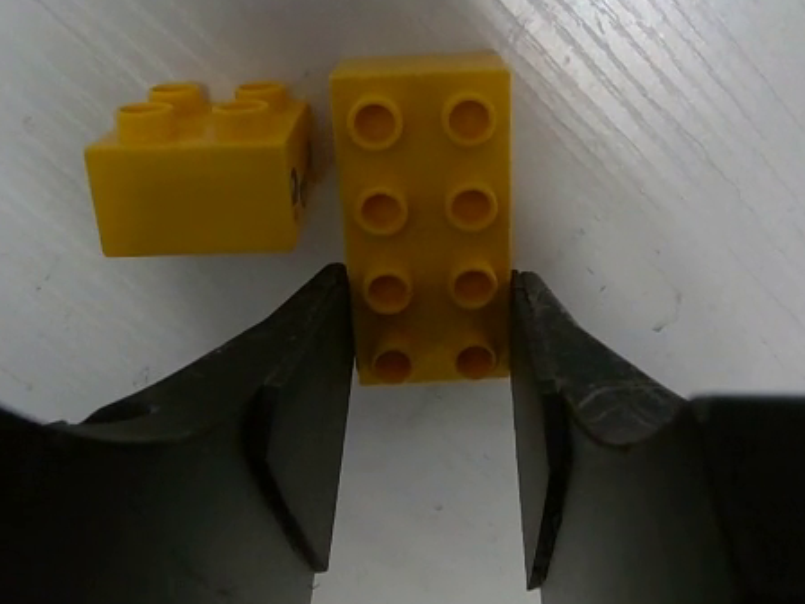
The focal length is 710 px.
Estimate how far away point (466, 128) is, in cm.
12.3
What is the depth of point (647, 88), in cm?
14.5
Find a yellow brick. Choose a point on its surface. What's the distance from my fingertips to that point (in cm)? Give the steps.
Where the fingertips would meet: pixel (433, 285), depth: about 14.9 cm
Yellow brick: pixel (423, 132), depth: about 12.4 cm
Ahead = object depth - fingertip depth = 12.4 - 14.9 = -2.5 cm
Right of the fingertips: about -0.1 cm
Down from the fingertips: about -3.0 cm
Straight-line distance = sqrt(ahead^2 + right^2 + down^2) = sqrt((-2.5)^2 + (-0.1)^2 + (-3.0)^2) = 3.9 cm
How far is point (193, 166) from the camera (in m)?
0.112
